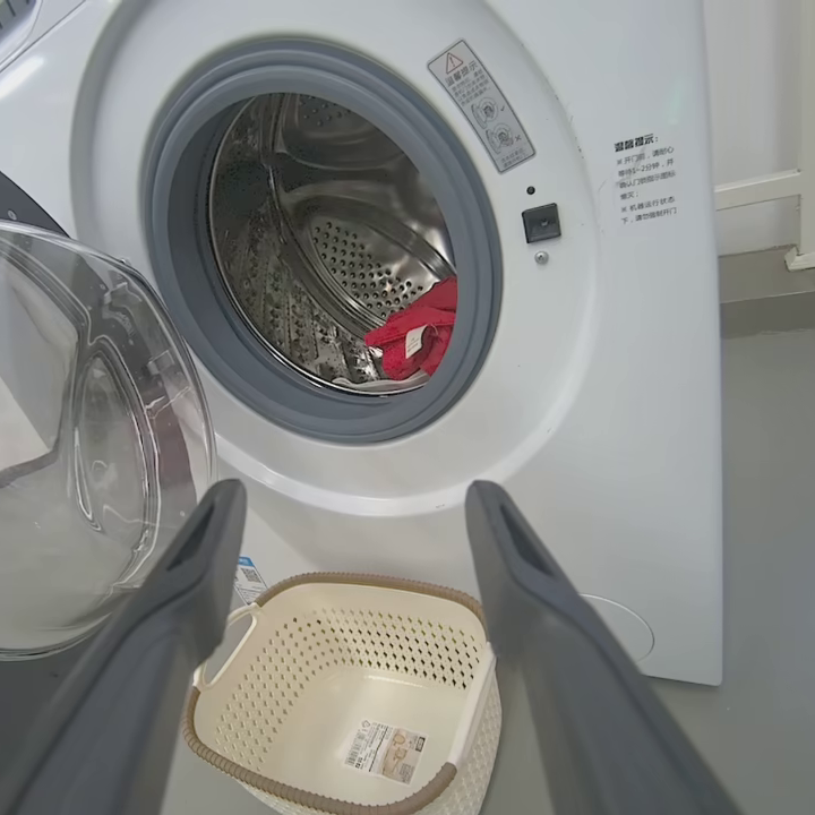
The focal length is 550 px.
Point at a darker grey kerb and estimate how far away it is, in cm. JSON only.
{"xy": [290, 66], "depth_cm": 35.4}
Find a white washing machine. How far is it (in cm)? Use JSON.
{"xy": [316, 156], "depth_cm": 67.3}
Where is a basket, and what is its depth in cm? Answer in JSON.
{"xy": [341, 714], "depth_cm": 58.4}
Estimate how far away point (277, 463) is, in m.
0.577
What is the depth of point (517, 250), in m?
0.358
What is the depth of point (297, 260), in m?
0.742
